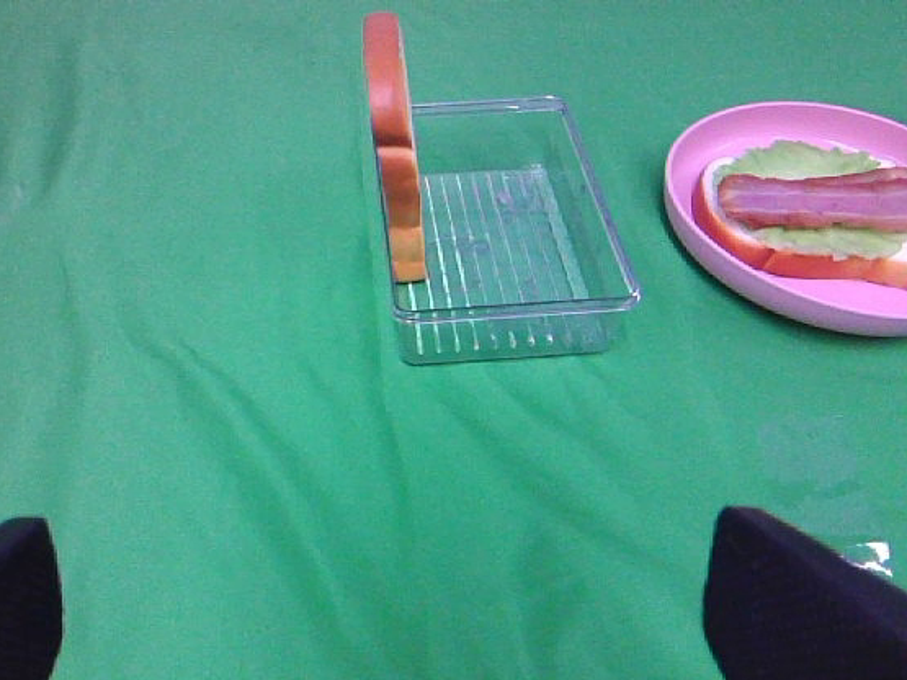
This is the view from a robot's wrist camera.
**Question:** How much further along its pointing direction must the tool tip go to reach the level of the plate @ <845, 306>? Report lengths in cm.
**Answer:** ~31.8 cm.

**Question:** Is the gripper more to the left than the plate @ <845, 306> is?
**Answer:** Yes.

